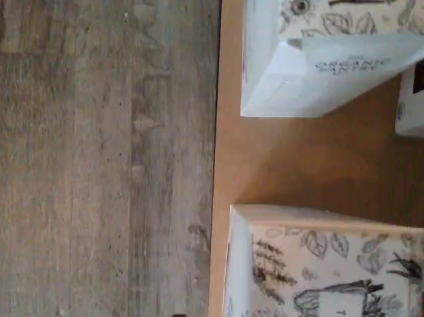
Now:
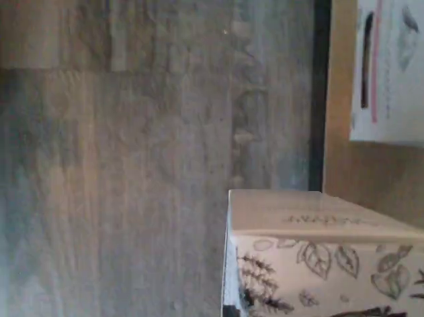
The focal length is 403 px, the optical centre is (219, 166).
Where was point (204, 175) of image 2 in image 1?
[99, 164]
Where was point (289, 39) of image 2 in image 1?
[192, 25]
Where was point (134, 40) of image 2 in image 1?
[29, 20]
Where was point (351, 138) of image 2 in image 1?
[241, 114]
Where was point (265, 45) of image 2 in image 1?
[167, 30]
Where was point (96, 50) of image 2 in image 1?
out of view
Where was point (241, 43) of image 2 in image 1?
[143, 26]
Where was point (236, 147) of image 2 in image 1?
[135, 134]
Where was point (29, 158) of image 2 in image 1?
out of view
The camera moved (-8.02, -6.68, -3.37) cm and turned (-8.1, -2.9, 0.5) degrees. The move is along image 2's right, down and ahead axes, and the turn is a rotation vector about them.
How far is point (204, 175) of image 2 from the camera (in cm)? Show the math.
In image 1: (99, 164)
Lens distortion: small
Corrected for the turn = (99, 164) rotated by (8.1, 2.9, -0.5) degrees = (120, 108)
Disparity in x = 120 - 204 = -84 px
Pixels from centre = 120 - 219 = -99 px
Depth = (focal length * move right - pixels from centre * move ahead) / disparity = (403 * (-8.02) - (-99) * (-3.37)) / (-84) = (-3232.06 - 333.63) / (-84) = -3565.69 / (-84) = 42.4 cm
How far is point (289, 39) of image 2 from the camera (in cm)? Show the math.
In image 1: (192, 25)
Lens distortion: small
Corrected for the turn = (192, 25) rotated by (8.1, 2.9, -0.5) degrees = (210, -42)
Disparity in y = -42 - 39 = -81 px
Pixels from centre = -42 - 166 = -208 px
Depth = (focal length * move down - pixels from centre * move ahead) / disparity = (403 * (-6.68) - (-208) * (-3.37)) / (-81) = (-2692.04 - 700.96) / (-81) = -3393 / (-81) = 41.9 cm
